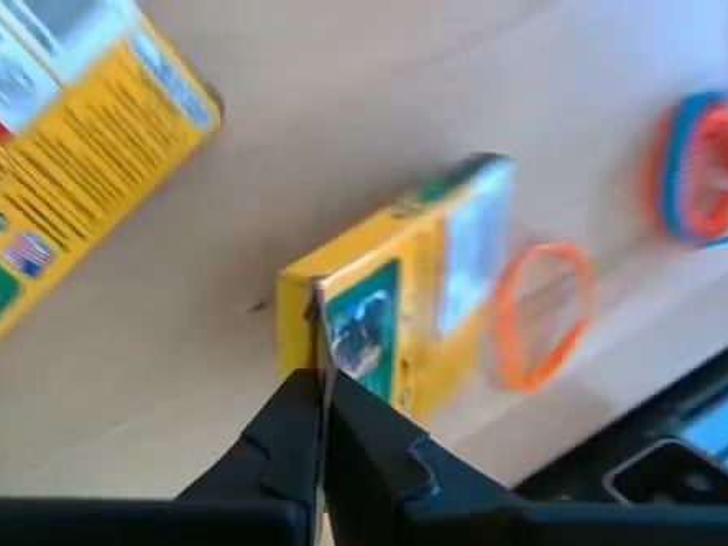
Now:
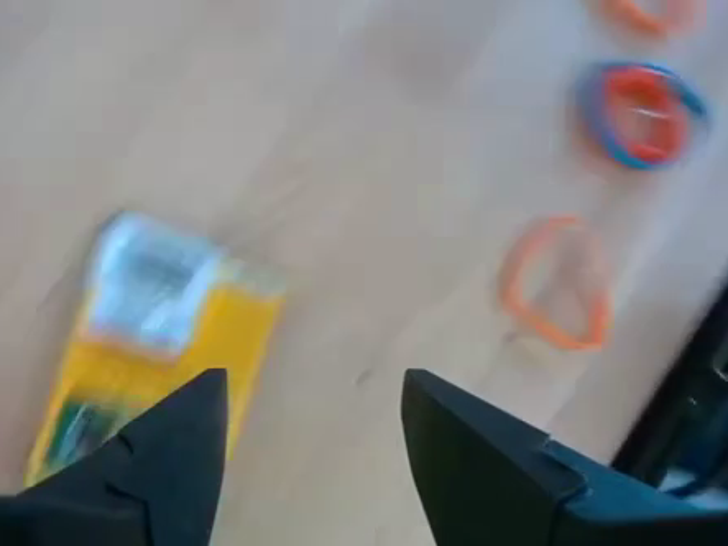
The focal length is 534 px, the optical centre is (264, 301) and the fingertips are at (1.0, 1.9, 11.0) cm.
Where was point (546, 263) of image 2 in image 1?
[529, 285]
